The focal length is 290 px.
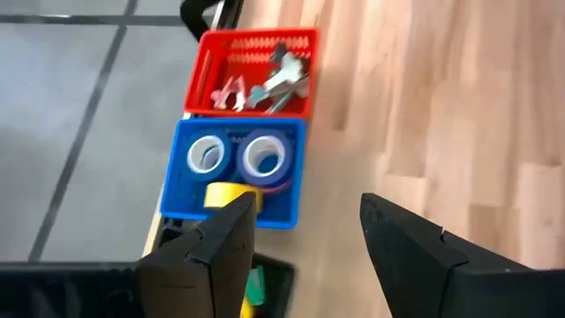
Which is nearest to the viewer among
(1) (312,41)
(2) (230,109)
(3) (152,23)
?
(1) (312,41)

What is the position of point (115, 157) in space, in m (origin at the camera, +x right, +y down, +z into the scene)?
(-0.858, -0.020, 1.440)

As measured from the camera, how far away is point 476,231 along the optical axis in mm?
283

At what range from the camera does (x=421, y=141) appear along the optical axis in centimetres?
31.9

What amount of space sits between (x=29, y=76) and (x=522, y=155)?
243.8cm

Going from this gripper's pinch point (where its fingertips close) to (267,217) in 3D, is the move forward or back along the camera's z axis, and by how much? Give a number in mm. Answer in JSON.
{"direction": "forward", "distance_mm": 189}

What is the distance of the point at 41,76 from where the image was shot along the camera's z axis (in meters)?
1.754

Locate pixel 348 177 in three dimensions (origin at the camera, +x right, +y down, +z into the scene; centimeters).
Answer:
(7.3, 1.8, 32.8)

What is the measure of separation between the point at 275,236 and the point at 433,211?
0.563ft

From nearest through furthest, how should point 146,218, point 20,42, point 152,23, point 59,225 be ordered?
point 146,218
point 59,225
point 152,23
point 20,42

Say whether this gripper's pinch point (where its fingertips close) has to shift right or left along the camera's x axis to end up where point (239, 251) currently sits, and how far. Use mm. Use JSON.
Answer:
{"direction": "left", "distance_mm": 23}

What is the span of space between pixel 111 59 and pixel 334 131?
5.762 feet

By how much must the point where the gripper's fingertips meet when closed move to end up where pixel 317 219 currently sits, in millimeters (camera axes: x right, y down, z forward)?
(27, 46, 213)

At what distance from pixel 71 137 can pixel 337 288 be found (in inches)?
69.82

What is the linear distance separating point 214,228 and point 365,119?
29.8 centimetres

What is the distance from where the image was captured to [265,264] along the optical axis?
31.8 cm

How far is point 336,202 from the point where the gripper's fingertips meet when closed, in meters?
0.221

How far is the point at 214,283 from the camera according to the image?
0.061 m

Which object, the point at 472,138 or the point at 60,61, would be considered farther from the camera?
the point at 60,61

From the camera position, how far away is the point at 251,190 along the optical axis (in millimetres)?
296

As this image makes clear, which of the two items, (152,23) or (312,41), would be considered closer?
(312,41)

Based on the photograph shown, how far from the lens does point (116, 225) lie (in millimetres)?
1333

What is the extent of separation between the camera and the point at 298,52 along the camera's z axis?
0.350 metres

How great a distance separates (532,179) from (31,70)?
2470 millimetres

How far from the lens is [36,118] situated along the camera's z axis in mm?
1668

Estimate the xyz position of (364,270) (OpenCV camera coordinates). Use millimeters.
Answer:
(83, 114, 297)
